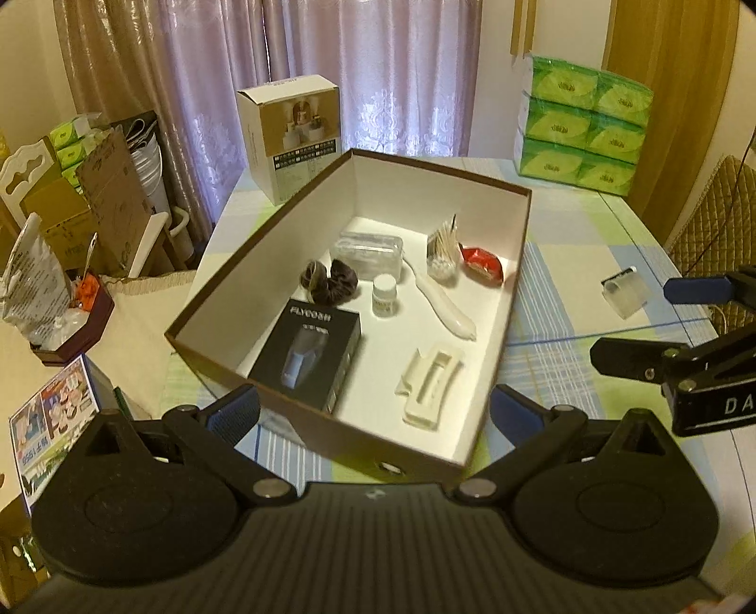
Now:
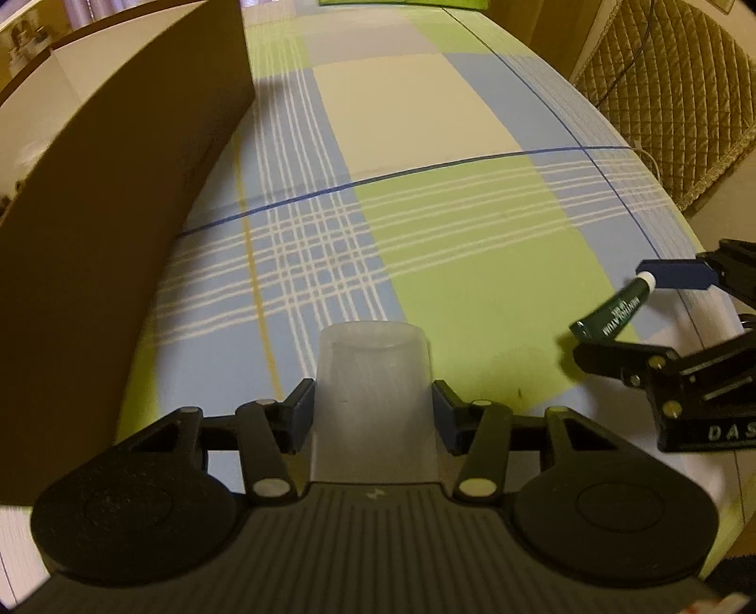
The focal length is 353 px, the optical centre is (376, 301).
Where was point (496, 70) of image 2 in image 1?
[637, 261]
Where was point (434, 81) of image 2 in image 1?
[606, 270]
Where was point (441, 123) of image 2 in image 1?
[612, 304]
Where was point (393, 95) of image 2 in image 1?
[587, 279]
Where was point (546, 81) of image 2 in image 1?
[663, 269]
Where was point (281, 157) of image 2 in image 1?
[537, 312]
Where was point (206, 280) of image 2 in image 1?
[509, 378]
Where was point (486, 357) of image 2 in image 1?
hidden
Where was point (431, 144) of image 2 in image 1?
[608, 318]
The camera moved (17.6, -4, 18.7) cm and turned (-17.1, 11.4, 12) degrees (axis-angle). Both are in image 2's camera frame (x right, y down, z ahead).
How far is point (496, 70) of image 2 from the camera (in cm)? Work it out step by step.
In image 1: (637, 261)
Lens distortion: too large to triangulate
Estimated depth ≈ 31.6 cm
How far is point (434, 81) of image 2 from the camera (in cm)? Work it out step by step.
In image 1: (606, 270)
Lens distortion: too large to triangulate
Estimated depth ≈ 29.3 cm
